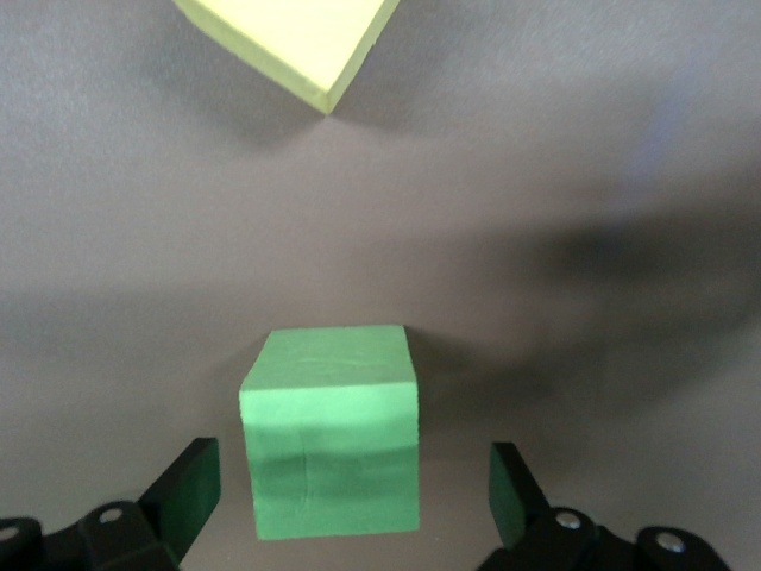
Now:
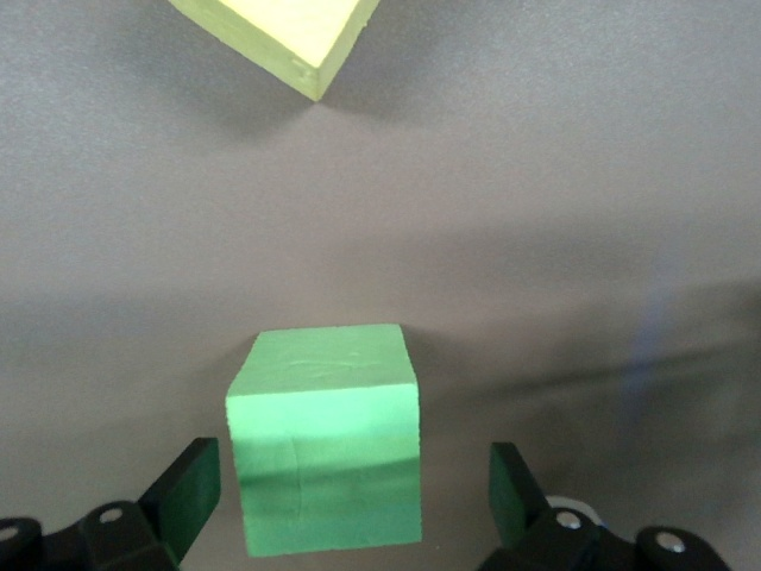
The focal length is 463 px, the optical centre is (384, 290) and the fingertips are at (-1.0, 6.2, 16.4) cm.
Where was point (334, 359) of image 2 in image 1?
[340, 358]
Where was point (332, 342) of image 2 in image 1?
[338, 341]
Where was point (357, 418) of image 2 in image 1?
[359, 414]
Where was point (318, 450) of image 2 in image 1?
[322, 443]
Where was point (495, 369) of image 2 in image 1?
[494, 368]
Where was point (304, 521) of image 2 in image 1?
[310, 508]
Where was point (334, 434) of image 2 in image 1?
[338, 429]
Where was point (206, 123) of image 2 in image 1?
[224, 134]
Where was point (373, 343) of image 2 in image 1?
[378, 343]
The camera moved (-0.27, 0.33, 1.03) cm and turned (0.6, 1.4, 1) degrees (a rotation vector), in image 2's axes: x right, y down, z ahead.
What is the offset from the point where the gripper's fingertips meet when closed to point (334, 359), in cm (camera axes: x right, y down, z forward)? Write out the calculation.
In image 1: (340, 358)
Lens distortion: small
Corrected for the turn = (340, 358) rotated by (-0.6, -1.4, -1) degrees = (330, 364)
Disparity in y = 364 − 359 = 5 px, too small to triangulate
Estimated depth ≈ 16.7 cm
Right of the camera = (x − centre x) × depth ÷ focal length = (334 − 384) × 16.7 ÷ 463 = -1.8 cm
Down from the camera = (y − centre y) × depth ÷ focal length = (359 − 290) × 16.7 ÷ 463 = 2.5 cm
From the fingertips = (right, down, depth) − fingertips = (-1.8, 2.5, 16.7) − (-1.0, 6.2, 16.4) = (-0.8, -3.7, 0.3) cm
Would closing now pinch that exact spot? no
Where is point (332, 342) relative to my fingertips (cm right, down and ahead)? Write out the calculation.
In image 1: (338, 341)
Lens distortion: small
Corrected for the turn = (338, 341) rotated by (-0.6, -1.4, -1) degrees = (327, 347)
Disparity in x = 327 − 332 = -5 px, too small to triangulate
Estimated depth ≈ 18.1 cm
Right of the camera = (x − centre x) × depth ÷ focal length = (332 − 384) × 18.1 ÷ 463 = -2.0 cm
Down from the camera = (y − centre y) × depth ÷ focal length = (342 − 290) × 18.1 ÷ 463 = 2.0 cm
From the fingertips = (right, down, depth) − fingertips = (-2.0, 2.0, 18.1) − (-1.0, 6.2, 16.4) = (-1.0, -4.2, 1.7) cm
Would closing now pinch that exact spot? no
